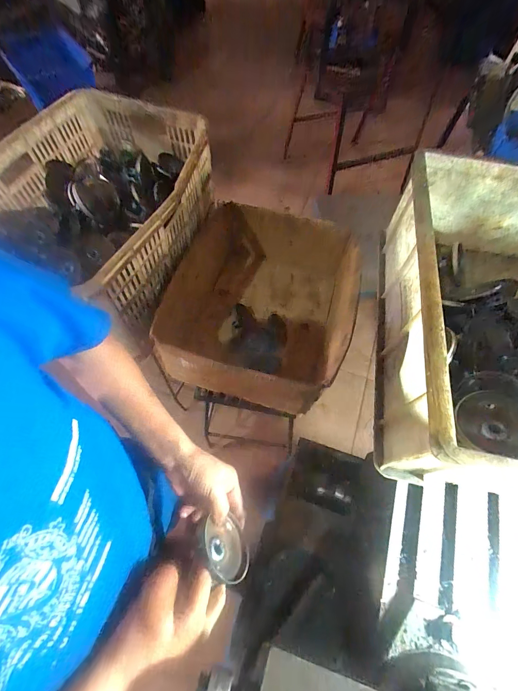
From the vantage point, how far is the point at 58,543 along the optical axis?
0.234 m

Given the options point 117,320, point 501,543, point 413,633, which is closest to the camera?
point 413,633

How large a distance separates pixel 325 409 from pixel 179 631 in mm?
1215

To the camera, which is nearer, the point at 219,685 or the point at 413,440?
the point at 219,685

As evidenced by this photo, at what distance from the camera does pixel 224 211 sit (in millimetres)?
842

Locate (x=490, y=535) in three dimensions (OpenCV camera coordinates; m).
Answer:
(0.293, 0.240, 0.399)

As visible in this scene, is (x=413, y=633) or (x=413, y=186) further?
(x=413, y=186)

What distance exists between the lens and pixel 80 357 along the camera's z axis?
1.258ft

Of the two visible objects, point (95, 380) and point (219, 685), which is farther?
point (95, 380)

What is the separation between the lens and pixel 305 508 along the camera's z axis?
560 millimetres

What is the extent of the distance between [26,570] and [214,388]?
0.496 m

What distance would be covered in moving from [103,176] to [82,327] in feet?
1.574

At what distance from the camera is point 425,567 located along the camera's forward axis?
1.223 ft

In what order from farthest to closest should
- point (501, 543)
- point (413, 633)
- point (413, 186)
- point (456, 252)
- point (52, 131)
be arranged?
point (52, 131), point (456, 252), point (413, 186), point (501, 543), point (413, 633)

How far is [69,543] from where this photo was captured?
0.247 m

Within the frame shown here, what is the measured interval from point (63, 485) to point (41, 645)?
0.387 ft

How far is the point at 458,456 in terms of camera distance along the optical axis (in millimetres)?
267

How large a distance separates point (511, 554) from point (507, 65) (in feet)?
6.561

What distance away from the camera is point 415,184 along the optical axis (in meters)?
0.465

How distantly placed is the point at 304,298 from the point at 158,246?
47.8 cm

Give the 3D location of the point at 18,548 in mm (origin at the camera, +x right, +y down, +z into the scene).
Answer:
(-156, 131, 204)

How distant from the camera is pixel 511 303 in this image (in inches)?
18.12

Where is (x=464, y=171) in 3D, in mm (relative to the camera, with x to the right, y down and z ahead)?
(317, -268, 476)
